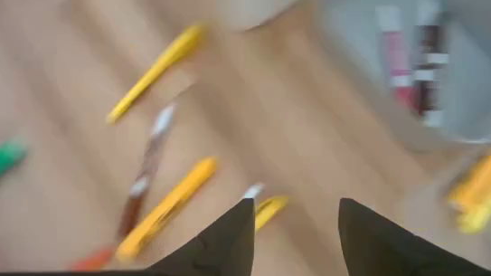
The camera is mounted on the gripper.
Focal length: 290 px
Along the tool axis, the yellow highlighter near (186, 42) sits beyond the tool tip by 233 millimetres.
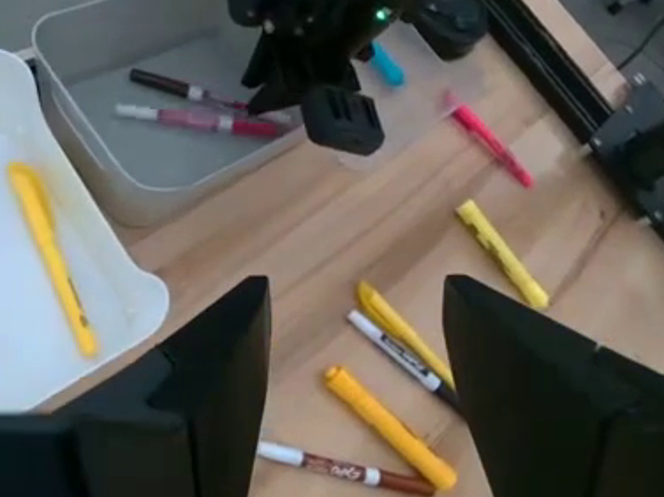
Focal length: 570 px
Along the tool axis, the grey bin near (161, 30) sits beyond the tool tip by 371 millimetres.
